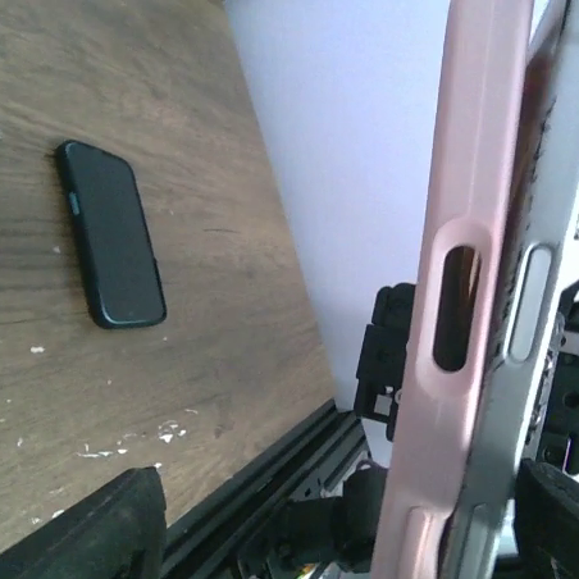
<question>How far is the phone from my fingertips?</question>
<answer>359 mm.</answer>
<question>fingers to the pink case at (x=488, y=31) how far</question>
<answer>80 mm.</answer>
